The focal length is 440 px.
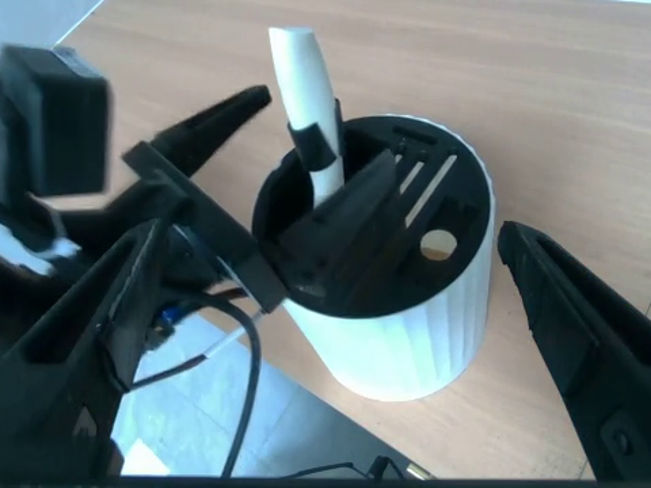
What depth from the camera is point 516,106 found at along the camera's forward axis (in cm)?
53.8

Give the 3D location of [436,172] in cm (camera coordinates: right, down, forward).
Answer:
(7.2, -4.6, 29.1)

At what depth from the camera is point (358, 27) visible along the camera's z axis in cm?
69.7

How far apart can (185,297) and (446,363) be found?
21.7cm

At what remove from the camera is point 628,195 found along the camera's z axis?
446 millimetres

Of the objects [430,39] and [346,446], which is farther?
[346,446]

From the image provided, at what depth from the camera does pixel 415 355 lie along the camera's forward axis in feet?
1.026

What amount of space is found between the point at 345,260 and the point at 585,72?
0.448 metres

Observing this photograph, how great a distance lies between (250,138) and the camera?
0.641 metres

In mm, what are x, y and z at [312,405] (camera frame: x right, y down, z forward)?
(-35, 457, 1254)

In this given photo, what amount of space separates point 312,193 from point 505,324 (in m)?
0.231

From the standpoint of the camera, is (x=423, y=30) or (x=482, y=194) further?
(x=423, y=30)

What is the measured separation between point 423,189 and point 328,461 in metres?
1.080

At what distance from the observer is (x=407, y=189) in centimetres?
29.0

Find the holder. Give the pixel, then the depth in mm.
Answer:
(414,339), 288 mm

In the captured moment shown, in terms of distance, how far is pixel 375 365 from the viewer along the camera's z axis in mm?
326

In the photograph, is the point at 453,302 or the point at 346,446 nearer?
the point at 453,302

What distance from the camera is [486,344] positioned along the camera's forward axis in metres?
0.415
